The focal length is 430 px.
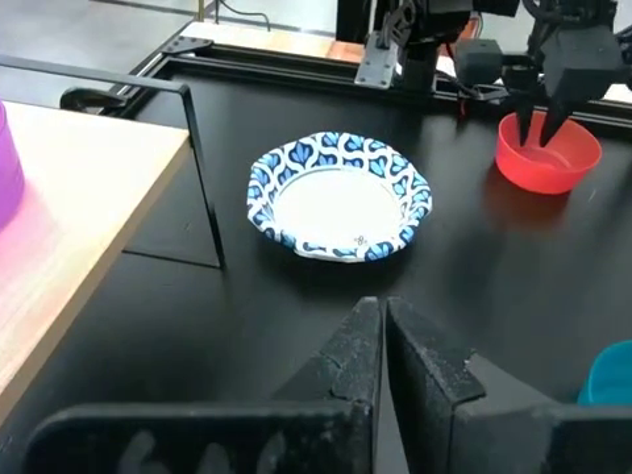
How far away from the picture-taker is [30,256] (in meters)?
0.23

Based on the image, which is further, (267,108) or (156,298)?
(267,108)

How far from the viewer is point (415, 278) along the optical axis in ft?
1.36

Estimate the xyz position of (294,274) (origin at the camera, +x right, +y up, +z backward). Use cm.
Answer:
(-2.0, -3.6, -41.5)

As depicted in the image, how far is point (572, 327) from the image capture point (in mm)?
377

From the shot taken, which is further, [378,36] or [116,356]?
[378,36]

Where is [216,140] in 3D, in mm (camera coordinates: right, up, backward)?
(-127, 124, -559)

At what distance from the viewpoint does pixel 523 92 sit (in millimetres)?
398

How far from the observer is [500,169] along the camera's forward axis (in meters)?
0.53

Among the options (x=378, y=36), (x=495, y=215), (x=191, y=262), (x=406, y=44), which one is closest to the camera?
(x=191, y=262)

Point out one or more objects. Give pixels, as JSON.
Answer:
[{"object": "red bowl", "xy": [549, 156]}]

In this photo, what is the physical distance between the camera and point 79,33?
2.93m

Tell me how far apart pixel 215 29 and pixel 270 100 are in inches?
9.84

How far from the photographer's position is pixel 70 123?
0.31 metres

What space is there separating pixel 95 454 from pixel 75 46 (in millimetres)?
3375

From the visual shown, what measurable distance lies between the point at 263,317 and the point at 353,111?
36.0 centimetres

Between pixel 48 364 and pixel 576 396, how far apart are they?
428 millimetres

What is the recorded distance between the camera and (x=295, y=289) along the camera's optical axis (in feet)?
1.32
